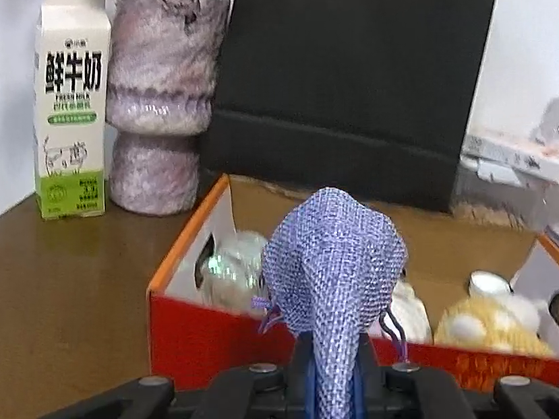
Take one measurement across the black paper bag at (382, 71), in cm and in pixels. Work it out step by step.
True size ≈ 24.8 cm
Endpoints: (225, 40), (474, 89)
Apparent size = √((474 − 225)² + (89 − 40)²) = 254 px
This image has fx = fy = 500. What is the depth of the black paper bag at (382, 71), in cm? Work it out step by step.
Distance = focal length × true size / apparent size = 500 × 24.8 / 254 = 48.8 cm
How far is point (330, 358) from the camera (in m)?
0.119
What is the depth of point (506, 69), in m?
0.576
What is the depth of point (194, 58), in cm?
46.8
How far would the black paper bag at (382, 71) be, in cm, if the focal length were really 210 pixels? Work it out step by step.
Distance = focal length × true size / apparent size = 210 × 24.8 / 254 = 20.5 cm
